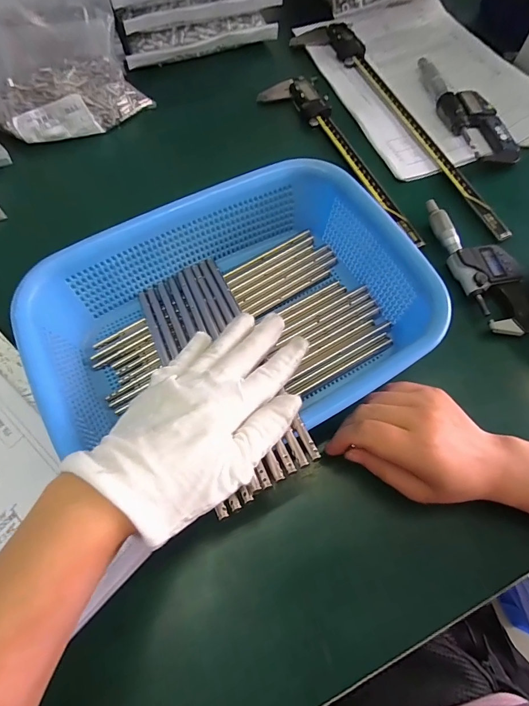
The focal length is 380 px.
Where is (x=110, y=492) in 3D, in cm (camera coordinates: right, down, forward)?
(-6.9, 6.3, 17.1)

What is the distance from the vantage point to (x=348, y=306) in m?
0.340

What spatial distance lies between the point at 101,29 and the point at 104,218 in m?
0.175

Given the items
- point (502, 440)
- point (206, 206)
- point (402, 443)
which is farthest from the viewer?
point (206, 206)

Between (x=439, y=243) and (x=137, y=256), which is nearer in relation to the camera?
(x=137, y=256)

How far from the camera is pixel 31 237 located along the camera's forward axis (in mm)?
427

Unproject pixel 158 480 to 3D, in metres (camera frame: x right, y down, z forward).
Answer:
(-0.050, 0.061, 0.180)

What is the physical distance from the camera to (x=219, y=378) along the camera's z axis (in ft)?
0.773

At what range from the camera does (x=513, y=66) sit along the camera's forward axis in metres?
0.452

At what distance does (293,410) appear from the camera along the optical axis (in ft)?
0.744

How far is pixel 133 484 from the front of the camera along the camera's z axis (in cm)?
17.6

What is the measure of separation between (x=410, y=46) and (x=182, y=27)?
28.2cm

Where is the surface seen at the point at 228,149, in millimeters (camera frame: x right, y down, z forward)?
(-42, -243, 471)

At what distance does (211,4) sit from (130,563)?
0.588 m

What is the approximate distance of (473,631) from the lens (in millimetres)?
342

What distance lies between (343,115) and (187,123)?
0.186m

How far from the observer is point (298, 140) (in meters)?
0.453

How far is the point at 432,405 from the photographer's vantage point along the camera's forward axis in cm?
25.3

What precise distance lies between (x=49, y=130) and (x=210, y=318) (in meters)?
0.307

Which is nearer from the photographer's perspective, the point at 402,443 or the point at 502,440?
the point at 402,443

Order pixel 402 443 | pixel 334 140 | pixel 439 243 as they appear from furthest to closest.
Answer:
pixel 334 140 > pixel 439 243 > pixel 402 443

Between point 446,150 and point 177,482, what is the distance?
44.8cm

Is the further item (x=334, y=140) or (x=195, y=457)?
(x=334, y=140)
